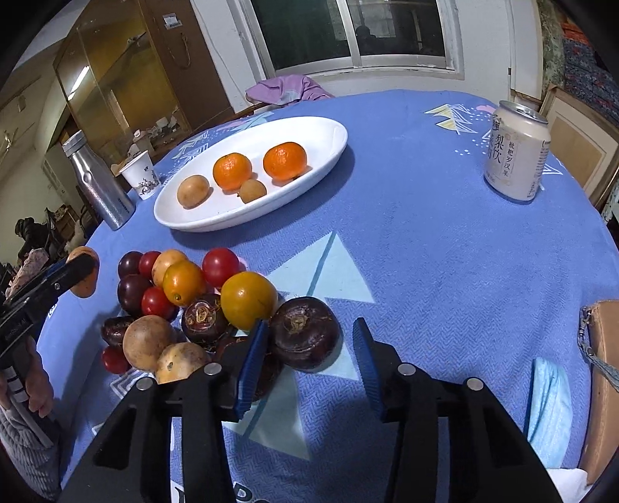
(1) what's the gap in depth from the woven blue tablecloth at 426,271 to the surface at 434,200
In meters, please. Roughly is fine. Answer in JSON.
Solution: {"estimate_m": 0.04}
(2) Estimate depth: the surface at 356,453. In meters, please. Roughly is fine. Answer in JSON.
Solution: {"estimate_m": 0.09}
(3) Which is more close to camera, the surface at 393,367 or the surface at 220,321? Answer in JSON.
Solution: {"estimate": "surface at 393,367"}
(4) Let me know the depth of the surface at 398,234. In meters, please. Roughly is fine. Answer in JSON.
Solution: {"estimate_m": 0.18}
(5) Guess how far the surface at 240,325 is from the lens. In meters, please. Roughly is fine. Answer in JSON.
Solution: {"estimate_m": 0.14}
